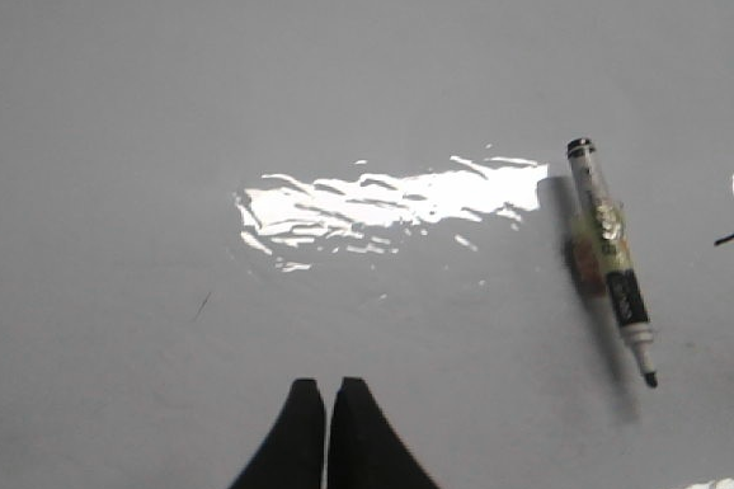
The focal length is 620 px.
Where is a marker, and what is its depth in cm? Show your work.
Pixel: (602, 214)
Edges: (583, 139), (645, 380)
Size in the image = sqrt((645 - 583)^2 + (380 - 139)^2) = 249 px
True size: about 12.6 cm
Depth = focal length * true size / size in the image = 620 * 12.6 / 249 = 31.4 cm
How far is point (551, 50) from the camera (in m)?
0.386
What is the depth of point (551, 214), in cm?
33.8
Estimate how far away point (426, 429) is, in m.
0.280
